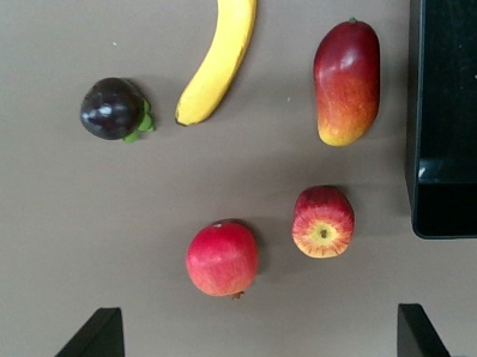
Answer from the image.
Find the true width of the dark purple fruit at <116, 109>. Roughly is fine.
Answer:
0.05 meters
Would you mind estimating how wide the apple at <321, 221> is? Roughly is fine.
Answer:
0.06 meters
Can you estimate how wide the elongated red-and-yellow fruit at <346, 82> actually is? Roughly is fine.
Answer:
0.06 meters
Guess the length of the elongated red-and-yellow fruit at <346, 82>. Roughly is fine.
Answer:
0.12 meters
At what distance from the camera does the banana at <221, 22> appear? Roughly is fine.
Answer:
0.43 meters
